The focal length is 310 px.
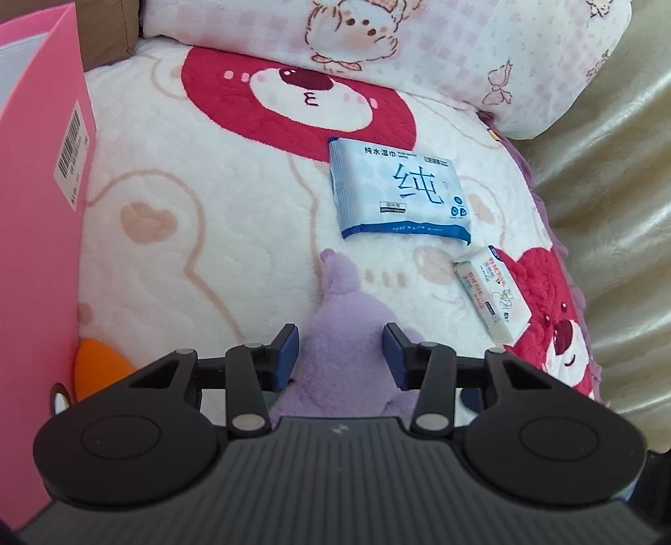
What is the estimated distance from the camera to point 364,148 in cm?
23.2

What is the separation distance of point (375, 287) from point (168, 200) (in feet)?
0.47

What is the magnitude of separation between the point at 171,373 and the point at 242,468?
49 mm

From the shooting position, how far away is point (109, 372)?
0.360ft

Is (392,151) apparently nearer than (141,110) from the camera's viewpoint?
No

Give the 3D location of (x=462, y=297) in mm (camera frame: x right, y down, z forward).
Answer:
(102, 32, 241)

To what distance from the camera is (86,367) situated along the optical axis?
10.5 centimetres

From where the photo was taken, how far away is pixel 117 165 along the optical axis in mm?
159

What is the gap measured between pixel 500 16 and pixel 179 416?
0.41m

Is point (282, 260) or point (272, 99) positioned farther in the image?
point (272, 99)

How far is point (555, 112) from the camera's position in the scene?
387mm

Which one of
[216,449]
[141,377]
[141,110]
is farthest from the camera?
[141,110]

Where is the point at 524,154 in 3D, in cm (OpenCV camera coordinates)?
(42.7, -24.0, 59.8)

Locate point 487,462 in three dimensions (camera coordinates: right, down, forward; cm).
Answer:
(2.9, 3.9, 4.6)

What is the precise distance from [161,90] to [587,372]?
52.4 cm

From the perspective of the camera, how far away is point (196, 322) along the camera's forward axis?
155 mm

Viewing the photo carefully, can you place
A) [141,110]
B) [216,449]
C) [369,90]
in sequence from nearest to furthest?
1. [216,449]
2. [141,110]
3. [369,90]

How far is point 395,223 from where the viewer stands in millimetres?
221

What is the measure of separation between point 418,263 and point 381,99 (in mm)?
172

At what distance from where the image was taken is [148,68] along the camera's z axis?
0.19 metres

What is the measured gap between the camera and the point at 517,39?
0.843ft

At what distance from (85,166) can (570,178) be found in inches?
31.40
